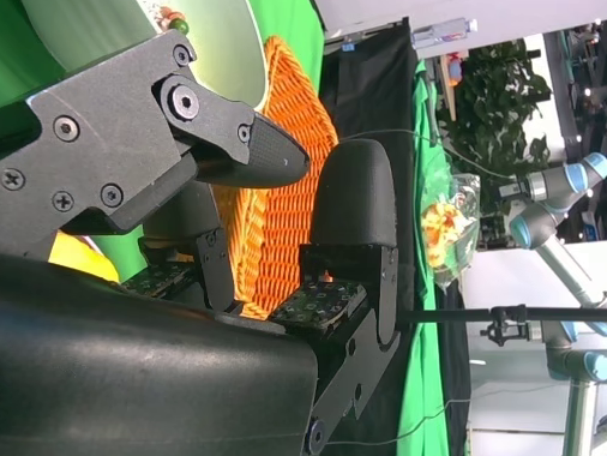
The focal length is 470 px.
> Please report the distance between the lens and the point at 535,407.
Approximately 166.4 cm.
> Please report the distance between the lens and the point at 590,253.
Approximately 172.5 cm.
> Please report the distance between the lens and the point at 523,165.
Approximately 385.3 cm.
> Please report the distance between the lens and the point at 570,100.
Approximately 468.4 cm.
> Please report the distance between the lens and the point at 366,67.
Approximately 120.1 cm.
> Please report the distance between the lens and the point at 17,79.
Approximately 29.3 cm.
